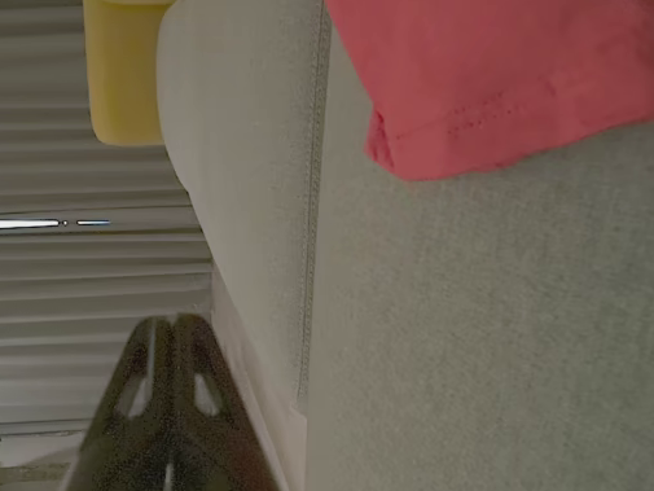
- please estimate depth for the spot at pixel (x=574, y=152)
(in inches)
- 7.1 inches.
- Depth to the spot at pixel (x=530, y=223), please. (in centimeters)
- 19.5 centimeters.
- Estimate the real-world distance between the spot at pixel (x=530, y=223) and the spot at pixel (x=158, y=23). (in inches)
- 104.0 inches.
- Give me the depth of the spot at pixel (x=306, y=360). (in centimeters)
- 63.9 centimeters.
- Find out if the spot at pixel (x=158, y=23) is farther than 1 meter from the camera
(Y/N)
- Y.
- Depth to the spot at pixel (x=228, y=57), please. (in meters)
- 0.794 meters.
